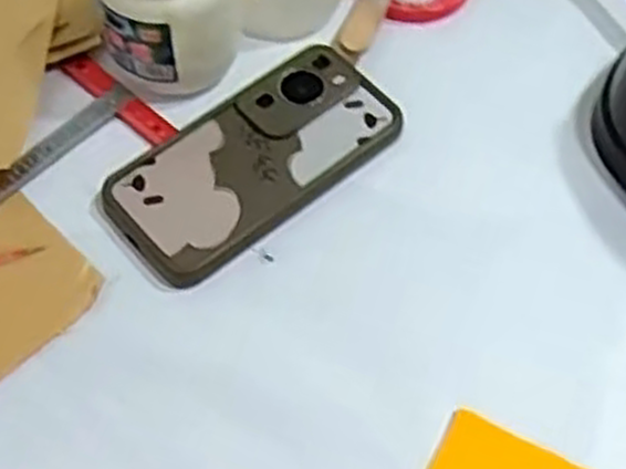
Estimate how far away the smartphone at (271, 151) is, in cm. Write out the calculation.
Edge pixels: (129, 245), (367, 78)
Real size across the line of sight ≈ 15.9 cm
Apparent size = √((367 − 129)² + (245 − 78)²) = 291 px
Focal length ≈ 880 px
Depth = focal length × real size ÷ apparent size = 880 × 15.9 ÷ 291 = 48.1 cm
